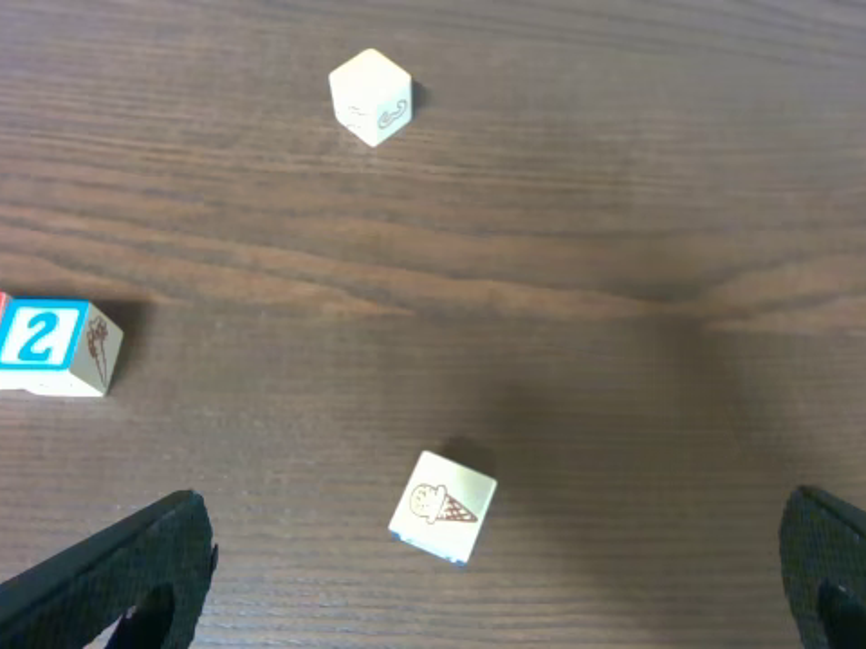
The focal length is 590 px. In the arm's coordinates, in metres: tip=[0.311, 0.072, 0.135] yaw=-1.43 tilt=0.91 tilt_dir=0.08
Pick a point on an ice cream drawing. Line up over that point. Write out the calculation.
Ice cream drawing: pixel (433, 505)
Going straight down, the gripper lands at: (456, 588)
Offset right in the image ~ -0.010 m
Offset up in the image ~ 0.025 m
Image right, in the arm's axes = (cos(yaw), sin(yaw)) = (cos(-1.43), sin(-1.43)) = (0.140, -0.990)
Image up, in the arm's axes = (-sin(yaw), cos(yaw)) = (0.990, 0.140)
Move = offset right * image right + offset up * image up = -0.010 * (0.140, -0.990) + 0.025 * (0.990, 0.140) = (0.023, 0.013) m
Target = tip + move = (0.311, 0.072) + (0.023, 0.013) = (0.334, 0.085) m
Length of the move = sqrt(0.023**2 + 0.013**2) = 0.026 m
Lined up before the move (within 0.02 m)? 0.026 >= 0.02, so no
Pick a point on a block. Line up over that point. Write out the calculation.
Block: pixel (370, 83)
Going straight down, the gripper lands at: (456, 588)
Offset right in the image ~ -0.051 m
Offset up in the image ~ 0.224 m
Image right, in the arm's axes = (cos(yaw), sin(yaw)) = (cos(-1.43), sin(-1.43)) = (0.140, -0.990)
Image up, in the arm's axes = (-sin(yaw), cos(yaw)) = (0.990, 0.140)
Move = offset right * image right + offset up * image up = -0.051 * (0.140, -0.990) + 0.224 * (0.990, 0.140) = (0.215, 0.082) m
Target = tip + move = (0.311, 0.072) + (0.215, 0.082) = (0.526, 0.154) m
Length of the move = sqrt(0.215**2 + 0.082**2) = 0.230 m
Lined up before the move (within 0.02 m)? 0.230 >= 0.02, so no
